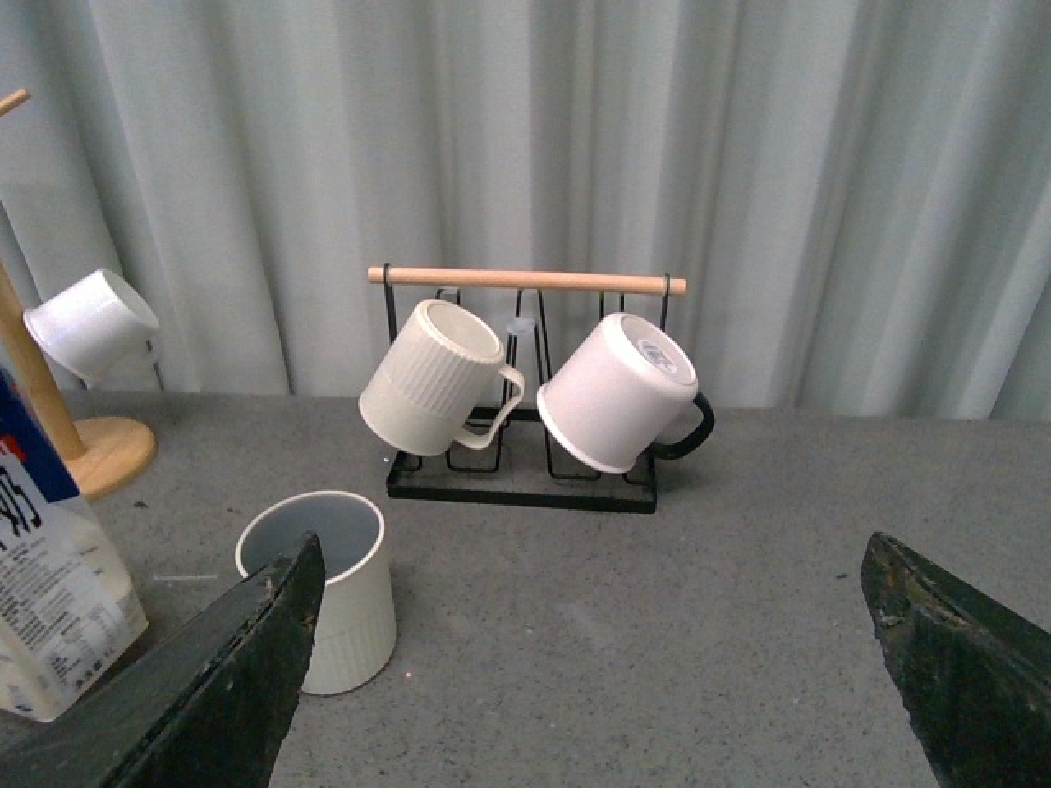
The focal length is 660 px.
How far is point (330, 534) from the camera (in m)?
0.405
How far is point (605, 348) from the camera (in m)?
0.455
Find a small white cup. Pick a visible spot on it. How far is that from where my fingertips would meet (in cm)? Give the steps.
Where the fingertips would meet: at (577, 548), depth ≈ 10.0 cm
Small white cup: at (444, 360), depth ≈ 46.2 cm
Forward = object depth − fingertip depth = 46.2 − 10.0 = 36.2 cm
Right of the fingertips ≈ -6.6 cm
Down from the fingertips ≈ -5.2 cm
Distance = √(forward² + right² + down²) = √(36.2² + (-6.6)² + (-5.2)²) = 37.2 cm
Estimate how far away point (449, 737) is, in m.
0.368
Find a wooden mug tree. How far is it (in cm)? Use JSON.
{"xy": [107, 450], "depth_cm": 59.4}
